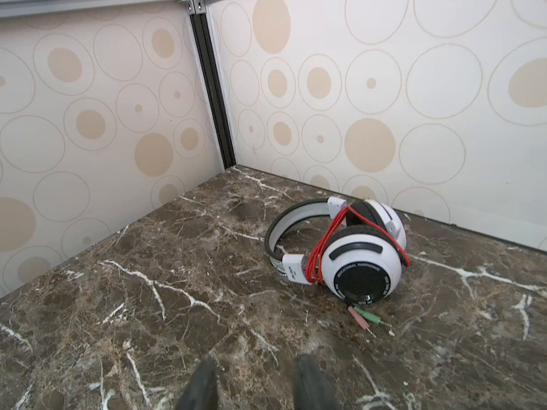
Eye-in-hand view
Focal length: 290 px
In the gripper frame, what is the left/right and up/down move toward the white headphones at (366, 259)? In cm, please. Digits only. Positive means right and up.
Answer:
(+13.3, -11.8)
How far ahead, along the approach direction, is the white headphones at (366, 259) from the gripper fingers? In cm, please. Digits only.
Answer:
21.4
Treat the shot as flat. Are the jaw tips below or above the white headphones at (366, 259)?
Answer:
below
